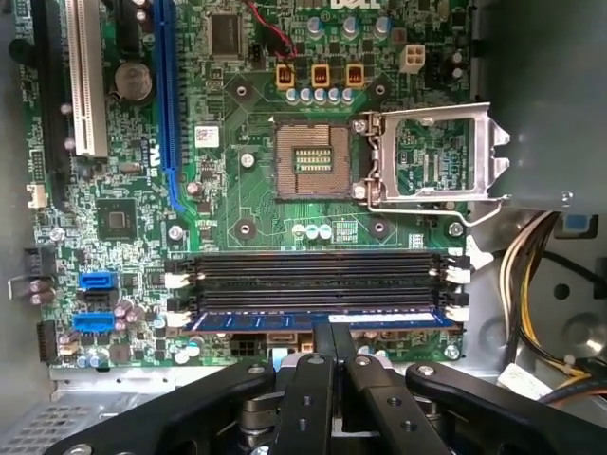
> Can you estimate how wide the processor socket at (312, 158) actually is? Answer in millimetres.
It measures about 40 millimetres.
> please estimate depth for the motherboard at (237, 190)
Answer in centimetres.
The camera is 20.6 centimetres from the motherboard at (237, 190).
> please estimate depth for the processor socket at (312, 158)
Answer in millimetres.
It's about 204 millimetres away.
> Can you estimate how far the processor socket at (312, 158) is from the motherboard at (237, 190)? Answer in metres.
approx 0.044 metres
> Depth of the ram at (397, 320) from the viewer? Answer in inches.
Around 7.4 inches.
